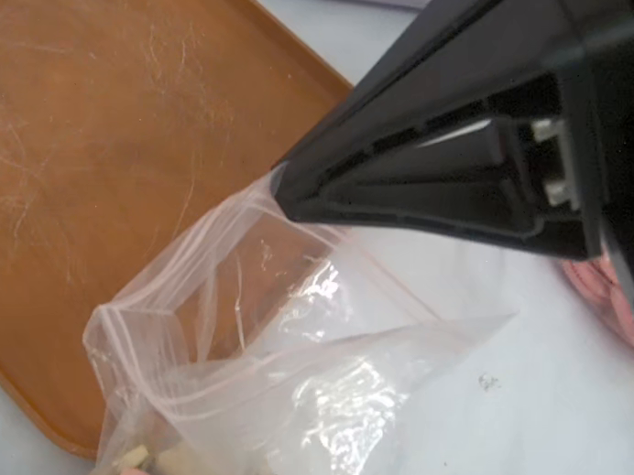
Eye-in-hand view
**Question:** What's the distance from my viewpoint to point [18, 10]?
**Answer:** 11.7 inches.

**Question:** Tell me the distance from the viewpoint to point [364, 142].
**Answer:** 5.7 inches.

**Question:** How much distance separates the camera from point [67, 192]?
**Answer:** 10.5 inches.

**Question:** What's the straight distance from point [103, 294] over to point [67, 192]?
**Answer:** 1.9 inches.

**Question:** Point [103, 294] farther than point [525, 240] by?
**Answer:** 3.6 inches.

